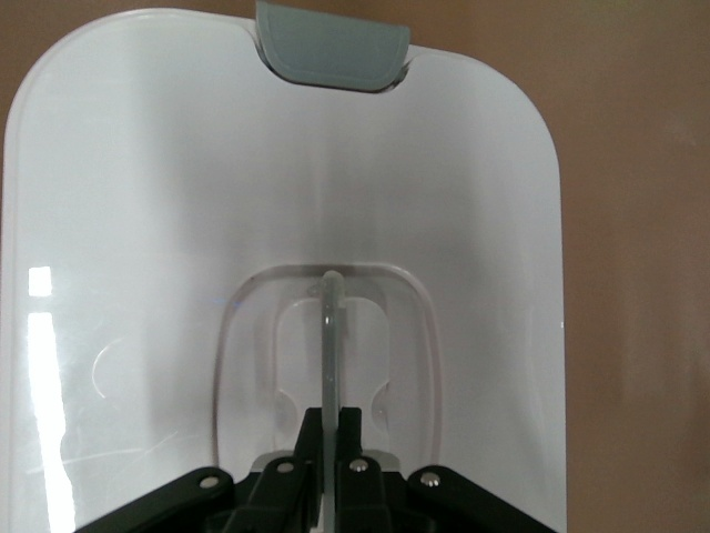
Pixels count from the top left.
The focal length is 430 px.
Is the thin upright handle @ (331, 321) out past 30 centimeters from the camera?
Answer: no
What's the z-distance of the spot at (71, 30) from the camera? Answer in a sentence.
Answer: Along the camera's viewing axis, the spot at (71, 30) is 28.6 centimeters out.
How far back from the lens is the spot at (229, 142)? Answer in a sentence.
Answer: As far as I can tell, the spot at (229, 142) is 18.6 centimeters from the camera.
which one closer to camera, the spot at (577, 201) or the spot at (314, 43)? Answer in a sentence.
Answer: When the spot at (577, 201) and the spot at (314, 43) are compared by distance to the camera, the closer is the spot at (314, 43).
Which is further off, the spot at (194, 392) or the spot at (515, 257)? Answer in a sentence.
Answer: In this photo, of the spot at (194, 392) and the spot at (515, 257), the more distant one is the spot at (515, 257).
